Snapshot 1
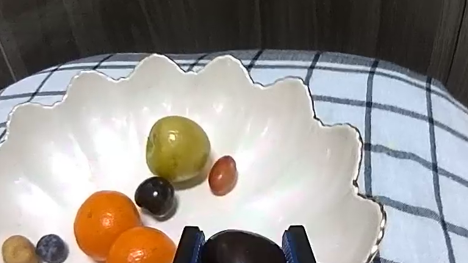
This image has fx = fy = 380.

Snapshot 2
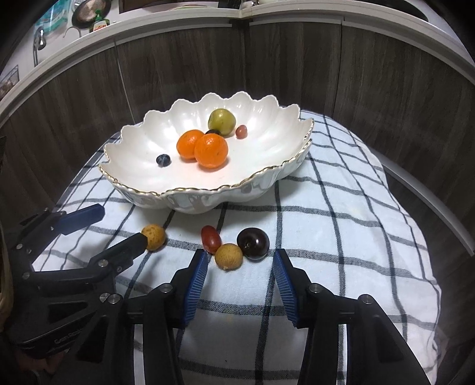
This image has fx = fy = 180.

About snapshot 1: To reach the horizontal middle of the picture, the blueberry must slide right.
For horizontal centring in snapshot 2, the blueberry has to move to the right.
